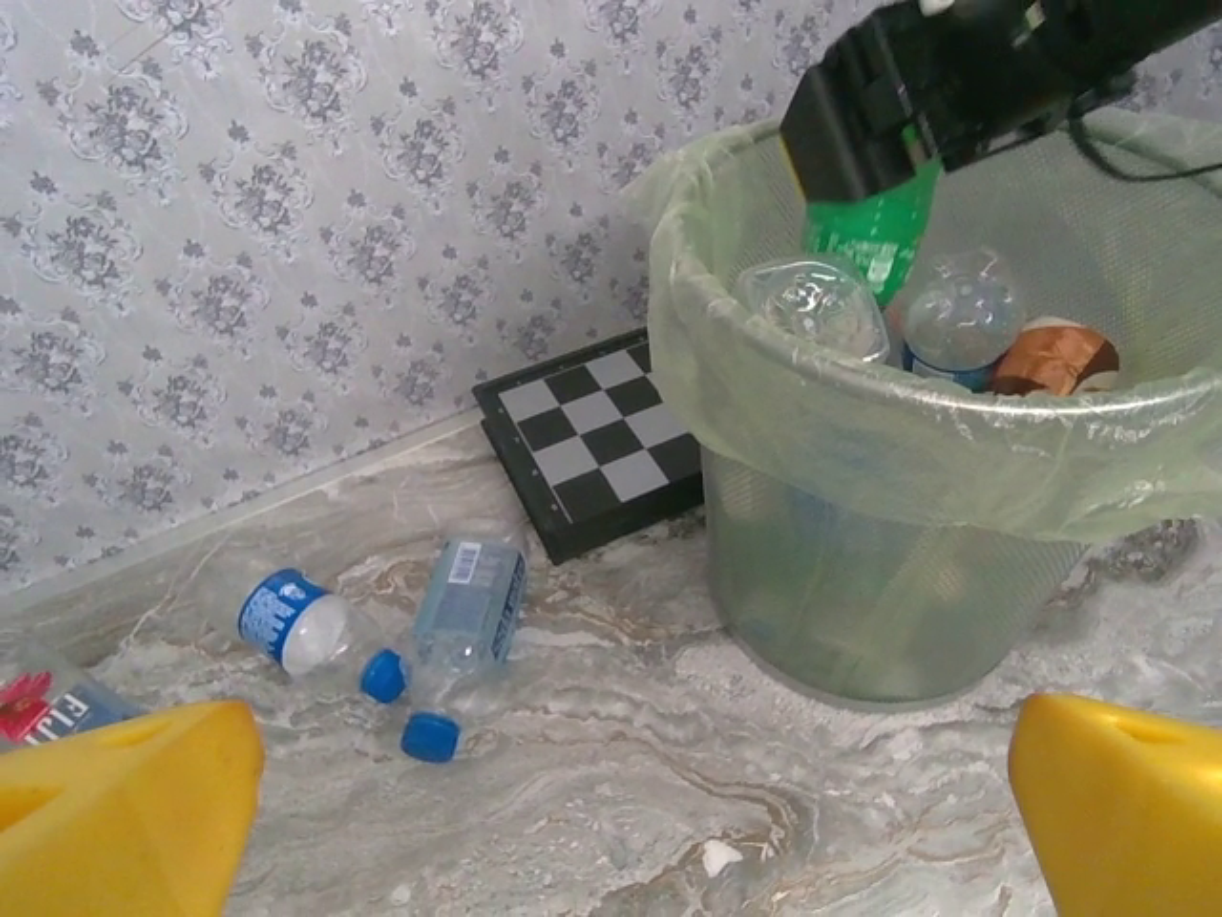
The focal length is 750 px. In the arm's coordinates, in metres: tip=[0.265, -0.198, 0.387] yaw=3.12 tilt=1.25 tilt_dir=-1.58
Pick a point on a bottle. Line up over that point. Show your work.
Bottle: at (468, 612)
Going straight down, the gripper lands: below the image
Gap right in the image ~ -0.116 m
Gap up in the image ~ 0.232 m
Image right, in the arm's axes = (cos(yaw), sin(yaw)) = (cos(3.12), sin(3.12)) = (-1.000, 0.022)
Image up, in the arm's axes = (-sin(yaw), cos(yaw)) = (-0.022, -1.000)
Move = gap right * image right + gap up * image up = -0.116 * (-1.000, 0.022) + 0.232 * (-0.022, -1.000) = (0.111, -0.235) m
Goal = tip + move = (0.265, -0.198) + (0.111, -0.235) = (0.376, -0.433) m
Distance to move = sqrt(0.111**2 + (-0.235)**2) = 0.260 m
Lined up before the move (within 0.02 m)? 0.260 >= 0.02, so no
